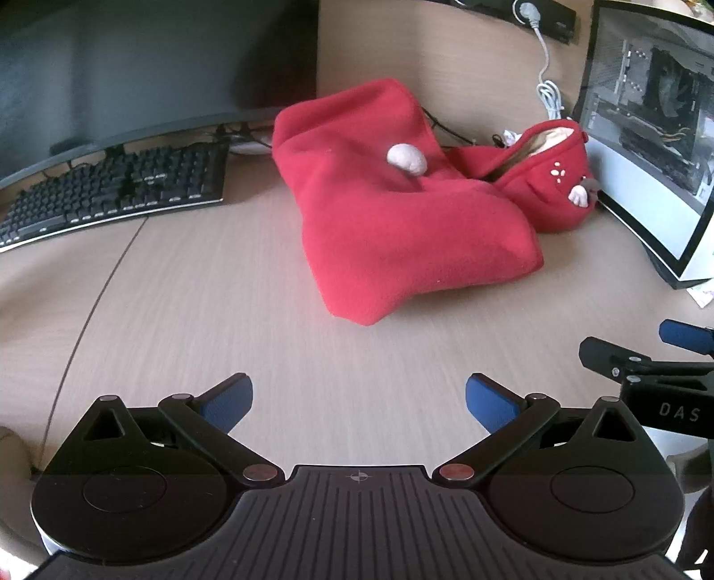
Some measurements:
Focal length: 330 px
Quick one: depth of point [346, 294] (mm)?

216 millimeters

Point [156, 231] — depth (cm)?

33.3 centimeters

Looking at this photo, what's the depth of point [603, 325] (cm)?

25.8 centimeters

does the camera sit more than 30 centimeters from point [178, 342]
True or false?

False

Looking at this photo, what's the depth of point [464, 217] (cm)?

23.7 centimeters

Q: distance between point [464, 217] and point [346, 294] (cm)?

10.6 centimeters

